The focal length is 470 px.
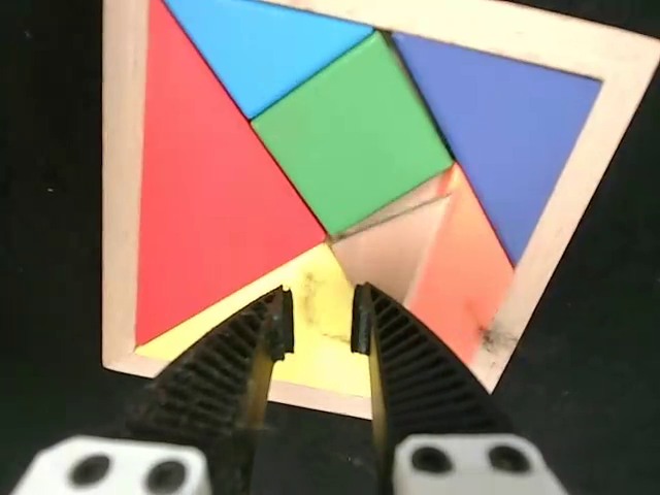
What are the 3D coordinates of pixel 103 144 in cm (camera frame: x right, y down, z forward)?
(-5.9, -2.6, 12.6)

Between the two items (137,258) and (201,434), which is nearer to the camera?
(201,434)

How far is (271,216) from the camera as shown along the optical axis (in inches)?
5.23

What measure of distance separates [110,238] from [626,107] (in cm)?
14.5

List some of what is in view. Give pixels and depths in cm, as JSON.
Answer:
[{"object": "yellow triangle", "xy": [321, 344], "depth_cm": 15.2}, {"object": "green square", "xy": [352, 145], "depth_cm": 12.3}, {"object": "tray", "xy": [309, 391], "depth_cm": 16.0}, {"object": "red triangle", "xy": [206, 196], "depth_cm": 13.1}, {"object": "light blue triangle", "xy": [264, 46], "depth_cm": 11.5}]

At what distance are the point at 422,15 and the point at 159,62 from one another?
0.065 metres

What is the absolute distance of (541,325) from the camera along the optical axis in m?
0.151

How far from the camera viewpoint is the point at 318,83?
117 millimetres

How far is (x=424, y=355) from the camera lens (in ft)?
0.338

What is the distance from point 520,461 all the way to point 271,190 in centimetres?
8.7

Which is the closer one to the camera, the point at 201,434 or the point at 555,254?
the point at 201,434

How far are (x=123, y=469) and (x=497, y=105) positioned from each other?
11.4cm

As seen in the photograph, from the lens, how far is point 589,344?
0.154 m

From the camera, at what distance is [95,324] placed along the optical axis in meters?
0.151

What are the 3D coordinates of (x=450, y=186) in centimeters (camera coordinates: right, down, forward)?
(3.5, -1.5, 12.9)

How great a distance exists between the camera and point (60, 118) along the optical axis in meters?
0.125

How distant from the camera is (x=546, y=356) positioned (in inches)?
6.13

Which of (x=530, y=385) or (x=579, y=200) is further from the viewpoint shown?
(x=530, y=385)
